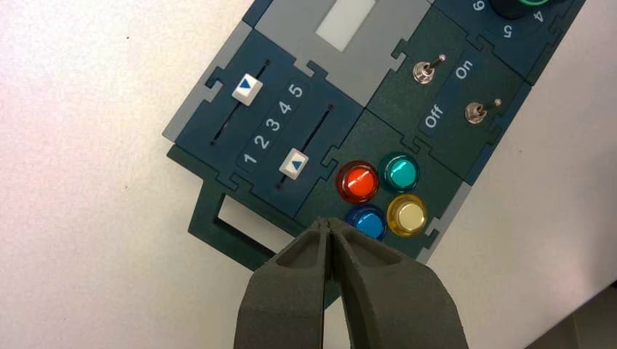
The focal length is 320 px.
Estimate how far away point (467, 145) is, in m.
0.247
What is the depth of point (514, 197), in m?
0.320
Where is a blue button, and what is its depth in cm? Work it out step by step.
Position in the image: (366, 222)
Endpoints: (351, 209), (384, 229)
Apparent span = √((384 - 351)² + (229 - 209)²) = 39 px
Physical span ≈ 2.8 cm
Depth = focal length × physical span / apparent span = 320 × 2.8 / 39 = 23.0 cm
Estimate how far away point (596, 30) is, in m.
0.320
